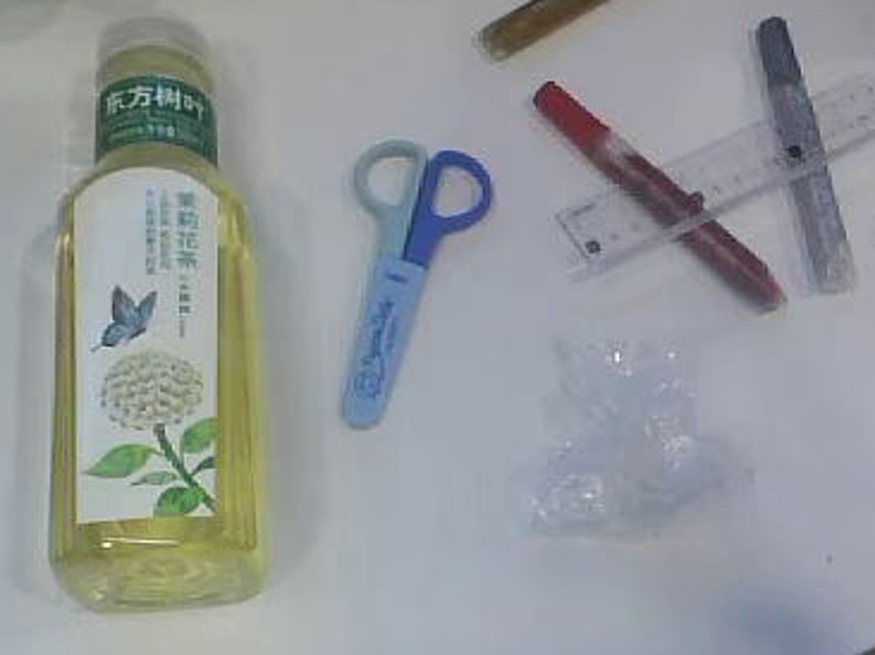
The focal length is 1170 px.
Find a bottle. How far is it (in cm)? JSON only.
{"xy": [161, 345], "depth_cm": 34.8}
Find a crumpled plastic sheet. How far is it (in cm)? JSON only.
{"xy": [627, 441], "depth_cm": 42.7}
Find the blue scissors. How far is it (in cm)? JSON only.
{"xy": [400, 273], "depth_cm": 43.5}
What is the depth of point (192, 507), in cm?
33.2
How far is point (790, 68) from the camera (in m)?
0.499
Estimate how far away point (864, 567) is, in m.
0.426
